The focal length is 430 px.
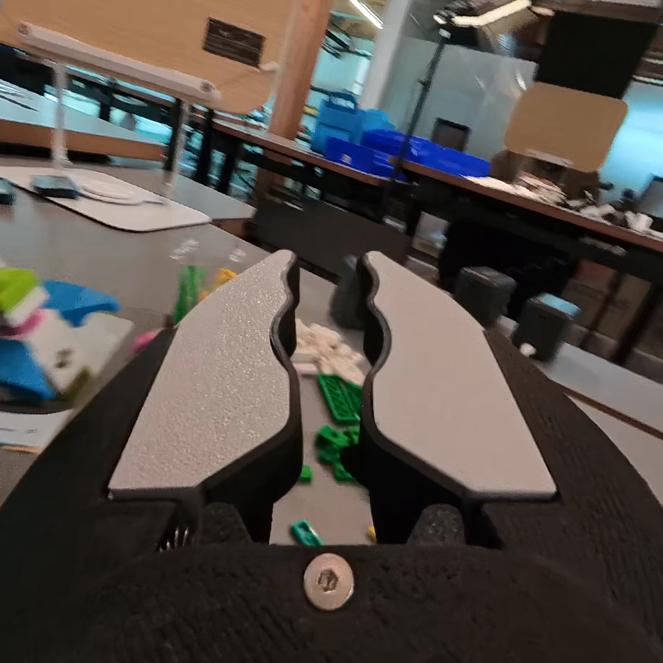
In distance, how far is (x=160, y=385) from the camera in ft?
0.271

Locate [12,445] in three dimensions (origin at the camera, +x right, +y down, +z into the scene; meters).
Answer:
(-0.137, 0.047, 0.193)

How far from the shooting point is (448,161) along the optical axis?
6.211ft

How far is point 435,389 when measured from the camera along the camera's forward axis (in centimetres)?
8.2

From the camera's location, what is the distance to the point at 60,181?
0.490 m

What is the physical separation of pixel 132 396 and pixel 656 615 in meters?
0.082

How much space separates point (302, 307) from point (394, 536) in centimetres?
24.5

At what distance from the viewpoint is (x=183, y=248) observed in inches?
18.33

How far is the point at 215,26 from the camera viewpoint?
473 millimetres

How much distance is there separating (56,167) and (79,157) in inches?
7.52

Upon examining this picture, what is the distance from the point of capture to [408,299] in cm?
10.4

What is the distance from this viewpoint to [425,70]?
3.605 meters

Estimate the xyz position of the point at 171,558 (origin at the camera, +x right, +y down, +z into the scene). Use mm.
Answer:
(-19, 27, 56)
